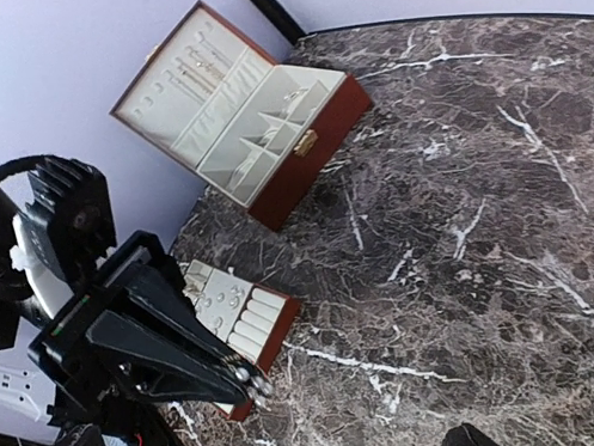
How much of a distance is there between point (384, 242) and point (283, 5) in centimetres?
57.4

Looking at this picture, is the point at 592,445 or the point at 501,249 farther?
the point at 501,249

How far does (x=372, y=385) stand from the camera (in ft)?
1.19

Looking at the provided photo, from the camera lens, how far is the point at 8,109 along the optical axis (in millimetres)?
508

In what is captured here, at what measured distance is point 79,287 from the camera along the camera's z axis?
19.3 cm

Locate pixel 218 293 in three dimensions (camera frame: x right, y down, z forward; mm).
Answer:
(-102, 91, 520)

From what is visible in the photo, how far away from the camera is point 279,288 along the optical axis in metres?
0.49

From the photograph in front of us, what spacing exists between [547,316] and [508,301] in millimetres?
39

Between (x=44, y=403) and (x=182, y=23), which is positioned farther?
(x=182, y=23)

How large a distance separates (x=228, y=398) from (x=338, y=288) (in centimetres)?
27.5

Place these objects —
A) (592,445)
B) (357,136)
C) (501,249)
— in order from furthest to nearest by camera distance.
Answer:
(357,136), (501,249), (592,445)

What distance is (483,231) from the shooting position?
37.0cm

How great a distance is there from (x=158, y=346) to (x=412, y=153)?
0.38 m

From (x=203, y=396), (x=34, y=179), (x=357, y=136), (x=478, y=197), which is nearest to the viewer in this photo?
(x=34, y=179)

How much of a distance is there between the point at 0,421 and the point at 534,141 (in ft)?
3.08

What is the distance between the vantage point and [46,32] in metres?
0.52

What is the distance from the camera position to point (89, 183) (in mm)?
148

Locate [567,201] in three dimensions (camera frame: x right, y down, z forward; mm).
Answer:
(252, -23, 327)

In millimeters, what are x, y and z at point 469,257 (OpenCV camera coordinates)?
(164, 31, 366)

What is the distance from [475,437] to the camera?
0.272ft

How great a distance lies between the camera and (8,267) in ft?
0.65

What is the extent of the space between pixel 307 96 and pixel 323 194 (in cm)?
16.9
